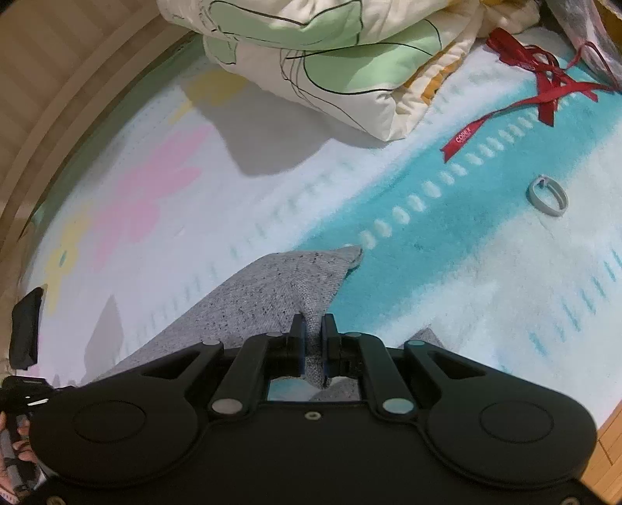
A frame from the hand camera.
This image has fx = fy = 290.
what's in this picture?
A black two-finger gripper holds a piece of grey fabric over a colourful patterned sheet, with folded bedding, a red ribbon and a small grey ring-shaped item nearby.

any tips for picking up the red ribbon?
Pinch it at the knot and lift gently.

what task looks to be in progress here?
The gripper seems to be picking up or moving a grey cloth.

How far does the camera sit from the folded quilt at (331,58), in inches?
8in

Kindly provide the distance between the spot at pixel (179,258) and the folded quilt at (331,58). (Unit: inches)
11in

